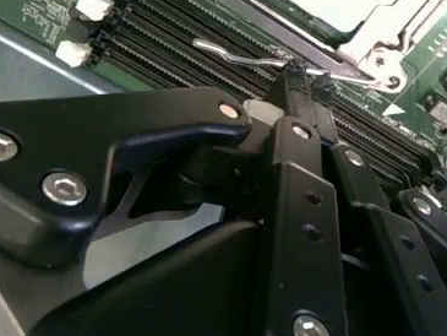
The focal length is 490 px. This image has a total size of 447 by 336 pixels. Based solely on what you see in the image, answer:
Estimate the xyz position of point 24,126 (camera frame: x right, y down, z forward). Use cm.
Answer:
(-3.3, -0.7, 8.2)

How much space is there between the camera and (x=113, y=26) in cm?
17.1

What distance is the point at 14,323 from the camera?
0.218ft

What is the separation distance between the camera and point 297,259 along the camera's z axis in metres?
0.075

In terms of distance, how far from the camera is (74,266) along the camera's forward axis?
0.253 feet

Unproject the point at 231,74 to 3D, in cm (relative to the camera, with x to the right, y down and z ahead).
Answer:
(0.3, -3.6, 18.3)

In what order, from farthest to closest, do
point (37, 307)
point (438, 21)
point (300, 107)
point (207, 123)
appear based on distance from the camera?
point (438, 21) → point (300, 107) → point (207, 123) → point (37, 307)

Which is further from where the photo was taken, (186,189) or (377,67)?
(377,67)

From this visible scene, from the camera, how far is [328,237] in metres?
0.084

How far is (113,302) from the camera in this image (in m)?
0.065

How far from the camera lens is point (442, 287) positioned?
8.3 cm

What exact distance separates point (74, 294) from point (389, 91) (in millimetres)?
145

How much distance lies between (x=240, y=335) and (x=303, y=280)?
1.2 centimetres

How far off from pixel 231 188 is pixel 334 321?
1.98 inches

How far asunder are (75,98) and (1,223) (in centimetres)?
3.1

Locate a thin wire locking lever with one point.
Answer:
[264, 61]

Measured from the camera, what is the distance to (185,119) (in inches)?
4.09

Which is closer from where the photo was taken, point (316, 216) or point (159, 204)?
point (316, 216)
